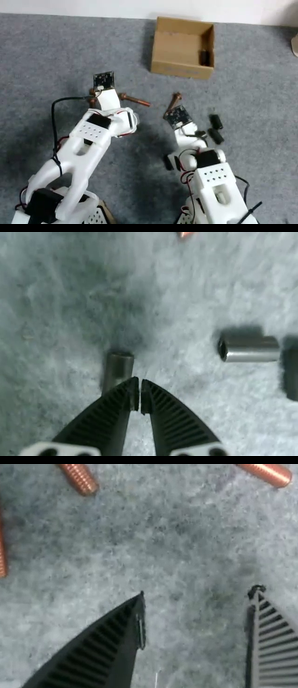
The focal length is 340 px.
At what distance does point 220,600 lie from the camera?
0.530ft

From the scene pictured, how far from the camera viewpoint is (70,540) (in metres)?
0.149

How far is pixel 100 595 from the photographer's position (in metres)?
0.153

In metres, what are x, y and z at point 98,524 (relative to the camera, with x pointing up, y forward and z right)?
(0.023, 0.149, -0.022)

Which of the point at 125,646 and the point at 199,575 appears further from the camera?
the point at 199,575

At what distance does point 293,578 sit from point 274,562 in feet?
0.042

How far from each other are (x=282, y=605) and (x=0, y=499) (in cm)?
13.8

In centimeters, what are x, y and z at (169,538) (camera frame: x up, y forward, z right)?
(1.7, 15.5, 0.9)

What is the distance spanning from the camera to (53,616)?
0.151m

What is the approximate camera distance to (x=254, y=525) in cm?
16.0

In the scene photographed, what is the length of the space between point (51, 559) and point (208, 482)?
0.079m

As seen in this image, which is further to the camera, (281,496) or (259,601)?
(281,496)

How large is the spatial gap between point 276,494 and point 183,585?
6.3 centimetres

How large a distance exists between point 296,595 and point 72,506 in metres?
0.116

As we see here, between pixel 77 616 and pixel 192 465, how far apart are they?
8.6 cm

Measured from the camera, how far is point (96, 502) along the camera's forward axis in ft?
0.486

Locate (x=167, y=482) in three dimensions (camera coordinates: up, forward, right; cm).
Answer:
(4.2, 15.2, 0.8)

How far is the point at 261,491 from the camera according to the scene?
0.159 meters

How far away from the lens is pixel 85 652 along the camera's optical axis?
0.331ft

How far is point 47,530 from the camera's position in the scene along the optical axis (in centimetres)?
14.7

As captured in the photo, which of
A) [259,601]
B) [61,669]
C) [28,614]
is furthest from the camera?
[28,614]

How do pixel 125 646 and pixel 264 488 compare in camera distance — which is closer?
pixel 125 646

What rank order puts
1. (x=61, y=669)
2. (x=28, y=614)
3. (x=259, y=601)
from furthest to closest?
(x=28, y=614), (x=259, y=601), (x=61, y=669)
